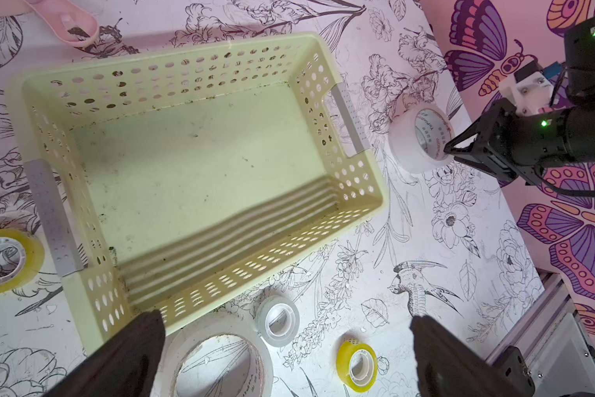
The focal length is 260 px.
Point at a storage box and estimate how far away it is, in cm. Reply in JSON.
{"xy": [175, 78], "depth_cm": 26.9}
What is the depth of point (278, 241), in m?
0.316
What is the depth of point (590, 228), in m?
0.463
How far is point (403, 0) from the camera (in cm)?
52.4
